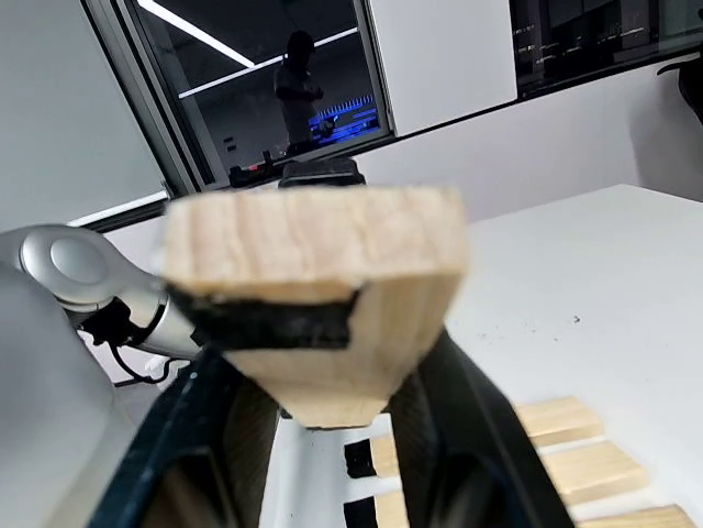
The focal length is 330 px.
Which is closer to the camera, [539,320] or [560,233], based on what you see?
[539,320]

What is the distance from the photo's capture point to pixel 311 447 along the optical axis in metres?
0.377

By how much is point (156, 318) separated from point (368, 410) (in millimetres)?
308

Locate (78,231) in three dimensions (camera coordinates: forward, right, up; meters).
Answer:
(0.293, -0.235, 0.045)

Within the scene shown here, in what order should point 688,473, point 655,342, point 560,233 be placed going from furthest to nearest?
point 560,233 → point 655,342 → point 688,473

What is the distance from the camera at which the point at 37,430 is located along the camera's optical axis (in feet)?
0.700

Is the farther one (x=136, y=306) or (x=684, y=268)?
(x=684, y=268)

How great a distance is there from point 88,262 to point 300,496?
291 millimetres

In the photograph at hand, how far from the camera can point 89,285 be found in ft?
0.915

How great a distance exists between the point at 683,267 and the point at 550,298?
0.576ft

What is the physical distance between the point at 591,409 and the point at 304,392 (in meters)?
0.349

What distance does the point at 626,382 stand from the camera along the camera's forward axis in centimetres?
32.9

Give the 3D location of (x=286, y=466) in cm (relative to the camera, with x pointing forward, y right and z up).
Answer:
(36.5, -6.6, -20.1)

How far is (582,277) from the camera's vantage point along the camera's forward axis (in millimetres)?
495

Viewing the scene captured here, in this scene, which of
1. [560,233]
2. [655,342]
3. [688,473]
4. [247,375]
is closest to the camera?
[247,375]

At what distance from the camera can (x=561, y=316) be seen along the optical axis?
43.7cm

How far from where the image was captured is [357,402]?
8.0 centimetres

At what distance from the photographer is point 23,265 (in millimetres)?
250

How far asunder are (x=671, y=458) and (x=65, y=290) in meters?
0.498

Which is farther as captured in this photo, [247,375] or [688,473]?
[688,473]

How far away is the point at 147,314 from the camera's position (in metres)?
0.325

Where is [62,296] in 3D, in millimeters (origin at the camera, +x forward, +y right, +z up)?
(263, -225, -11)

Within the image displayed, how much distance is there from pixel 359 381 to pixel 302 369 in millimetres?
13
